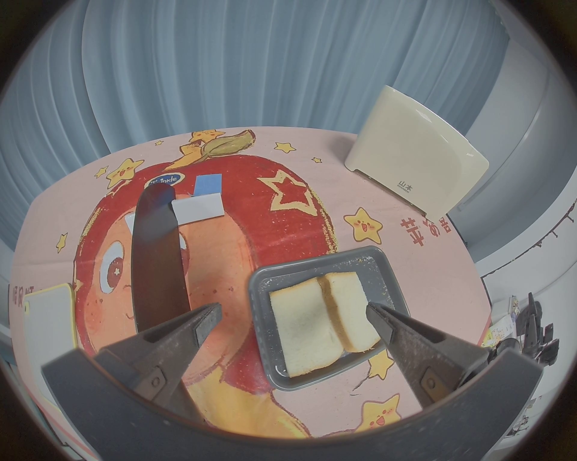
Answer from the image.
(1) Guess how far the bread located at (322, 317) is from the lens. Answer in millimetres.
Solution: 124 mm
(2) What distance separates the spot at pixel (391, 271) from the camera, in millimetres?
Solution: 161 mm
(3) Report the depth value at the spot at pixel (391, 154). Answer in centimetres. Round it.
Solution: 21 cm
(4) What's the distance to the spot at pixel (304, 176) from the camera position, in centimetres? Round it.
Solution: 24 cm
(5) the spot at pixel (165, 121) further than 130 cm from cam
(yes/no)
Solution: No
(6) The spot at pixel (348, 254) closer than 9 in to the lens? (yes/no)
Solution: Yes
